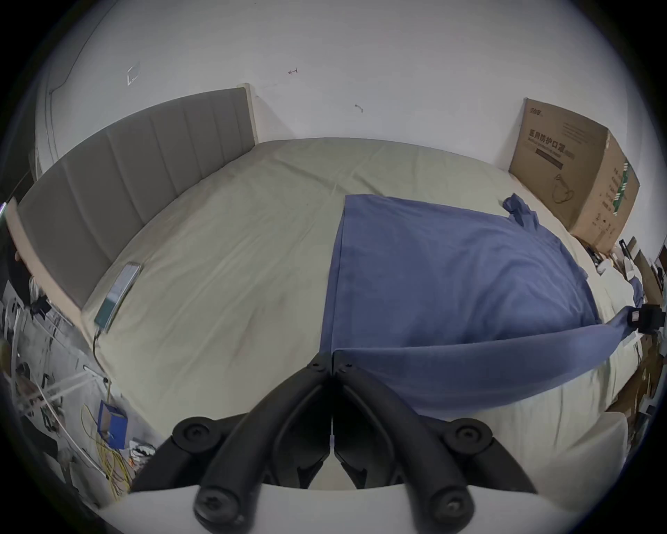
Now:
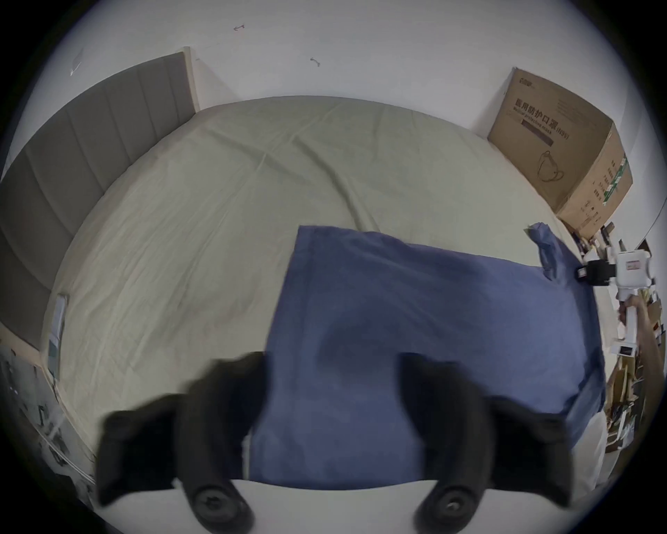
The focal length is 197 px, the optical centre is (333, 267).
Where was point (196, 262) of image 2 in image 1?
[296, 244]
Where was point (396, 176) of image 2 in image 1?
[431, 203]
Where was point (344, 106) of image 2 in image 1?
[386, 148]
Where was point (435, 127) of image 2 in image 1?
[461, 164]
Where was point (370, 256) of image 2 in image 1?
[416, 247]
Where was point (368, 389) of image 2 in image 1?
[420, 319]
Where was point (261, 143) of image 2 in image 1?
[328, 175]
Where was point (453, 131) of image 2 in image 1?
[477, 166]
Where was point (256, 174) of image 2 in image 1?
[332, 196]
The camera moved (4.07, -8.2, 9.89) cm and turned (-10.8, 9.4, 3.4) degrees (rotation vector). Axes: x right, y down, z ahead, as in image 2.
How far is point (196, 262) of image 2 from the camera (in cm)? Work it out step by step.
Match in image 1: (296, 244)
Lens distortion: too large to triangulate
Depth by eye ≈ 18.5 cm
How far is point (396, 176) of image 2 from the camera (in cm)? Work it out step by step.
Match in image 1: (431, 203)
Lens distortion: too large to triangulate
Depth by eye ≈ 29.4 cm
